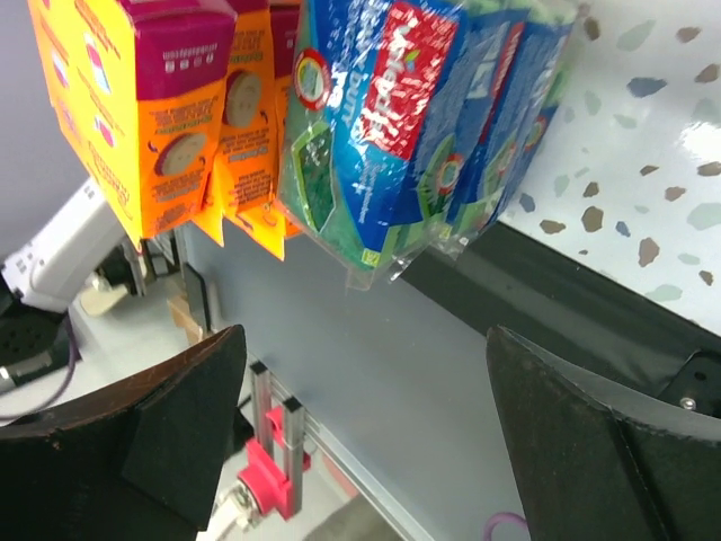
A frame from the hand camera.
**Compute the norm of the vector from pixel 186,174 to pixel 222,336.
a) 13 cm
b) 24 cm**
a

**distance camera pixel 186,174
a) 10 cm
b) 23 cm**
b

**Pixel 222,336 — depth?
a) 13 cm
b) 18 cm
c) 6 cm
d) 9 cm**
a

